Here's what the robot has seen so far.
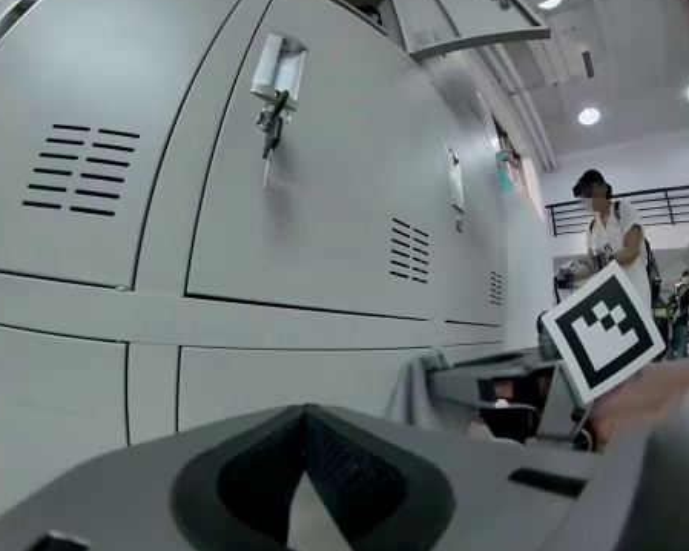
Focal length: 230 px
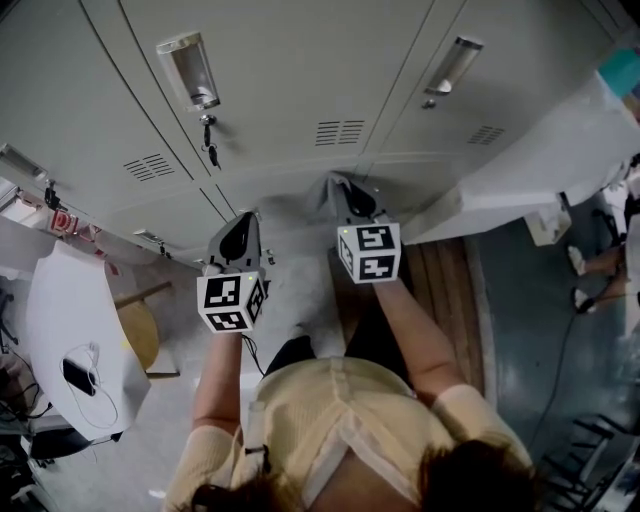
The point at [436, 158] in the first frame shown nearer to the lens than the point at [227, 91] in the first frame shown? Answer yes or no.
no
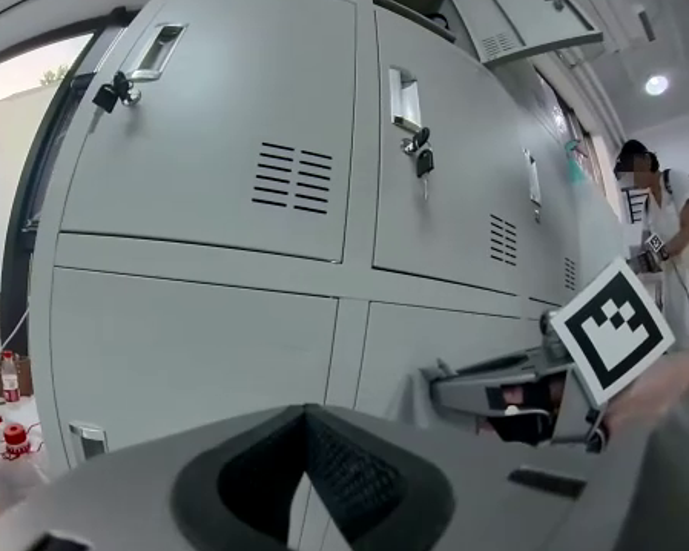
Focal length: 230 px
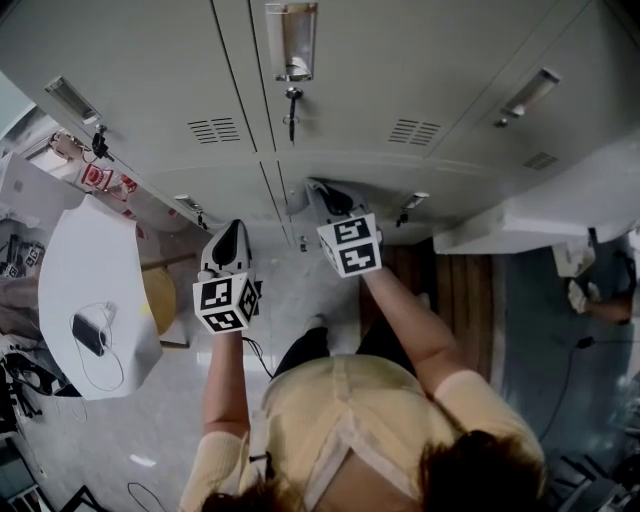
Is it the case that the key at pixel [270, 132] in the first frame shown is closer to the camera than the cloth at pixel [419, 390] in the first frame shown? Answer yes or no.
yes
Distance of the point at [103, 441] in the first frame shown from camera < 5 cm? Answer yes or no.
no
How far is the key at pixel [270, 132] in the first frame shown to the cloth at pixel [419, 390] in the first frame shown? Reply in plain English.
My estimate is 26.1 cm.
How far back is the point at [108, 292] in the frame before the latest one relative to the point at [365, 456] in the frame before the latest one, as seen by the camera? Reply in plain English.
Approximately 6.4 cm.
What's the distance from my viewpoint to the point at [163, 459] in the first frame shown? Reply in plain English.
About 4.4 cm from the camera.
